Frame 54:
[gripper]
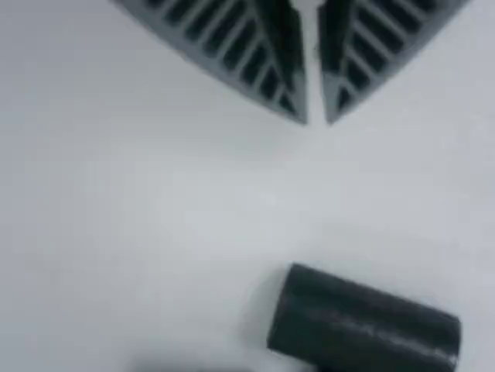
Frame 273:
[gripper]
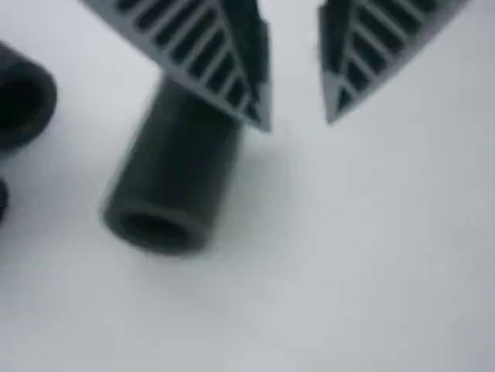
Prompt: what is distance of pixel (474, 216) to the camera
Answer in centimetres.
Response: ~15.5 cm.

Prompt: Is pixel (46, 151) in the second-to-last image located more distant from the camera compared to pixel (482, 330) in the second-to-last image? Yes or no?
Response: Yes.

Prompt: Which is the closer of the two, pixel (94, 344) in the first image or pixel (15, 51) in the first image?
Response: Pixel (94, 344) in the first image.

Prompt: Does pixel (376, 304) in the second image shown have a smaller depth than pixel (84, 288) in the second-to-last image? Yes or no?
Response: No.

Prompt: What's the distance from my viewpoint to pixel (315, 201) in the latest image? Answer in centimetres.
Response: ~15.4 cm.

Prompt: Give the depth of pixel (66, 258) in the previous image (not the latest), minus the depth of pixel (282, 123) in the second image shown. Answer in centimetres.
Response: 2.2 cm.

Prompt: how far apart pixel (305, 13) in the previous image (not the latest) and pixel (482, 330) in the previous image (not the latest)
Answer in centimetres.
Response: ~17.1 cm.

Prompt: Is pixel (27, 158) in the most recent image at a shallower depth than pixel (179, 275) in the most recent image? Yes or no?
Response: Yes.

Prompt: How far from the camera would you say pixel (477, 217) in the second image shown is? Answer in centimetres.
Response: ~15.5 cm.

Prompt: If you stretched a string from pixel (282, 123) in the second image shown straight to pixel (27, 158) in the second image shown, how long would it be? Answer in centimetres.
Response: ~10.9 cm.

